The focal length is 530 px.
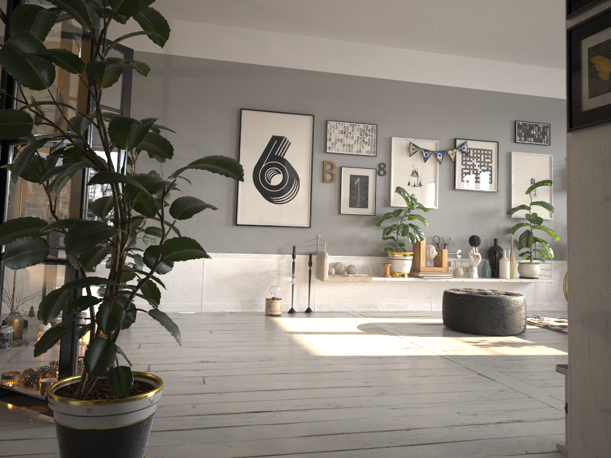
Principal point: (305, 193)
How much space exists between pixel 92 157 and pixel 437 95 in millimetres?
5066

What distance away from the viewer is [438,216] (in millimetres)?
6094

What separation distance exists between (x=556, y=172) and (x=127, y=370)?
20.2ft

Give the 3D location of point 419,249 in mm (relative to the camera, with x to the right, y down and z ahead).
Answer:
(1243, 617, 5745)

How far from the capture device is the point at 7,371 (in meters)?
2.41

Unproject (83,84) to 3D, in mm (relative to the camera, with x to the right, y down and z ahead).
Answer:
(-962, -471, 2291)

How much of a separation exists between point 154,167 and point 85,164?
12.1 feet

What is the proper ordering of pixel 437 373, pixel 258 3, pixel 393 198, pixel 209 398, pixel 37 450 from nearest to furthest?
pixel 37 450 < pixel 209 398 < pixel 437 373 < pixel 258 3 < pixel 393 198

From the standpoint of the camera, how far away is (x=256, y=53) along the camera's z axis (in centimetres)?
568

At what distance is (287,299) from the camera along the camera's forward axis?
5.58 metres

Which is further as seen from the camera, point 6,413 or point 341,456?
point 6,413

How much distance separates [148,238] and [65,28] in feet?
8.72

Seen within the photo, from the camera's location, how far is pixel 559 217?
6.51 metres

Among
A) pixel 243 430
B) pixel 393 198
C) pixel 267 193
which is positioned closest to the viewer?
pixel 243 430

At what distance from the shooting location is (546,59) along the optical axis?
6317mm

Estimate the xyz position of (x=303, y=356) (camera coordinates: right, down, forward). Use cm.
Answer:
(-1, 109, 351)

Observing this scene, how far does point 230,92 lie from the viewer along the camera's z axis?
558 cm

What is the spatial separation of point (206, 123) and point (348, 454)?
4.10 m

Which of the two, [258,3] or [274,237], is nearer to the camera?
[258,3]

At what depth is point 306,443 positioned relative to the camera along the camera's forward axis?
2.05 meters

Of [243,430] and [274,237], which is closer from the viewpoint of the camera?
[243,430]

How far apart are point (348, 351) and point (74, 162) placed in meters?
2.57

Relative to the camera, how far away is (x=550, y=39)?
5.70 m
